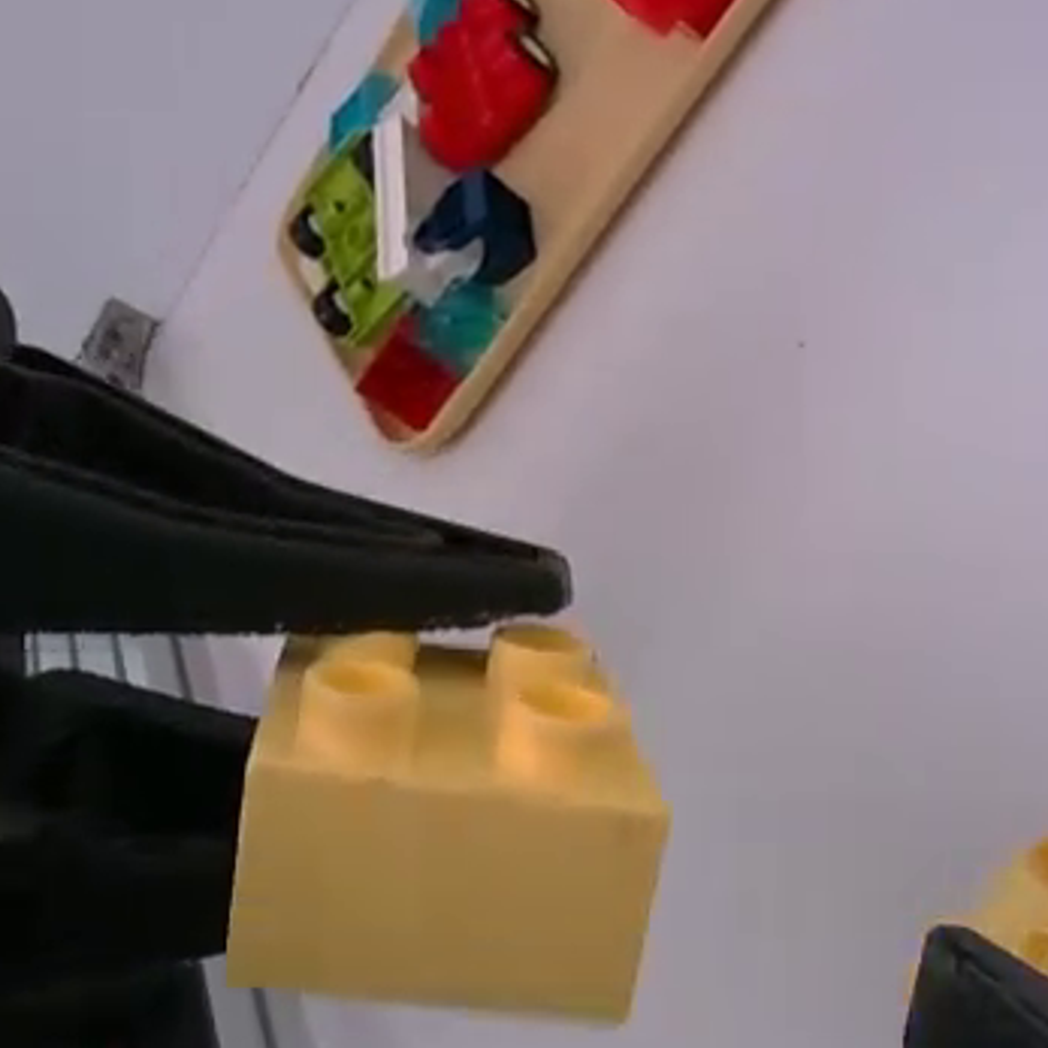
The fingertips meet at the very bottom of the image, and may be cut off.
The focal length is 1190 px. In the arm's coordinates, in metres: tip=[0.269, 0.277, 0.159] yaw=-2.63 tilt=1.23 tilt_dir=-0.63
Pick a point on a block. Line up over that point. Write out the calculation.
Block: pixel (451, 871)
Going straight down, the gripper lands at: (432, 1000)
Error right in the image ≈ 0.008 m
Error up in the image ≈ 0.007 m
Image right, in the arm's axes = (cos(yaw), sin(yaw)) = (cos(-2.63), sin(-2.63)) = (-0.872, -0.490)
Image up, in the arm's axes = (-sin(yaw), cos(yaw)) = (0.490, -0.872)
Move = error right · image right + error up · image up = 0.008 · (-0.872, -0.490) + 0.007 · (0.490, -0.872) = (-0.004, -0.010) m
Goal = tip + move = (0.269, 0.277) + (-0.004, -0.010) = (0.265, 0.267) m
Distance to move = √((-0.004)² + (-0.010)²) = 0.011 m
Lined up before moving (within 0.02 m)? 0.011 < 0.02, so yes
